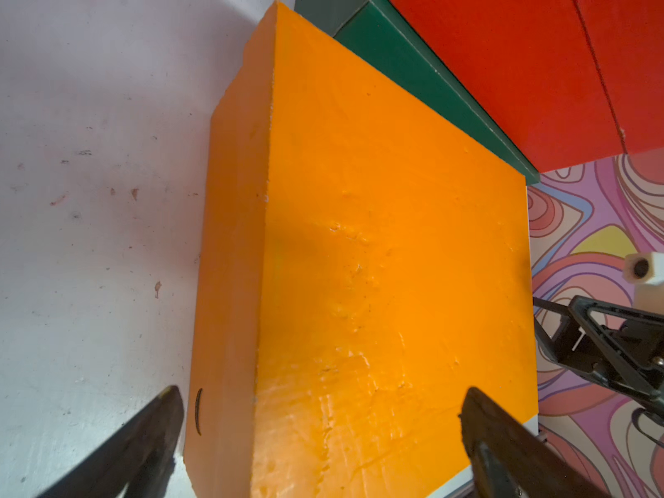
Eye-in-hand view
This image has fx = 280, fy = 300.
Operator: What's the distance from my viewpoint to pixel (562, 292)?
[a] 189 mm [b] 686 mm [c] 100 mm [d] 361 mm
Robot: [b] 686 mm
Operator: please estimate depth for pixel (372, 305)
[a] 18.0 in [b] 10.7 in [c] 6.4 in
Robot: [c] 6.4 in
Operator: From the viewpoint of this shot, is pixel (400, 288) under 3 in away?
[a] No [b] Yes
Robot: [a] No
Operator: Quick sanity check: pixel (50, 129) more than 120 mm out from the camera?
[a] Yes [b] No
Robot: [a] Yes
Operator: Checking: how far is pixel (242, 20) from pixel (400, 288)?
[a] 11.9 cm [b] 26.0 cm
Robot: [b] 26.0 cm
